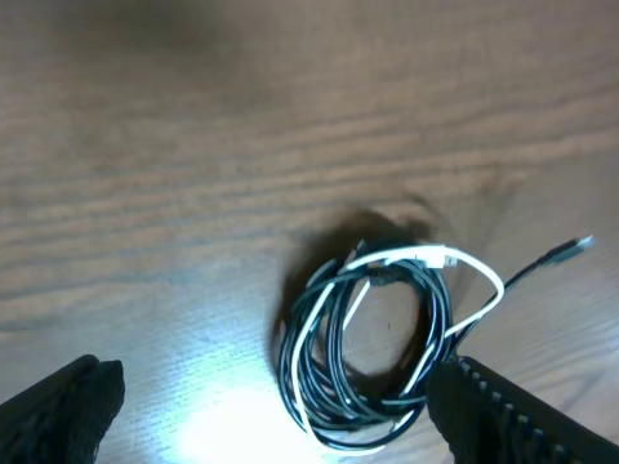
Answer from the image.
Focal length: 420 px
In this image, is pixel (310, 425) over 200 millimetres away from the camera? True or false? True
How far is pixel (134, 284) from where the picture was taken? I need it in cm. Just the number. 24.4
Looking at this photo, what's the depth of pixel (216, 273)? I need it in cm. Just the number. 25.9
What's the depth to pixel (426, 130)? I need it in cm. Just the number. 30.2
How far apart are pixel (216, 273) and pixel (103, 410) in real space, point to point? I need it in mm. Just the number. 170
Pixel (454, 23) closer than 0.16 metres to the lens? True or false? False
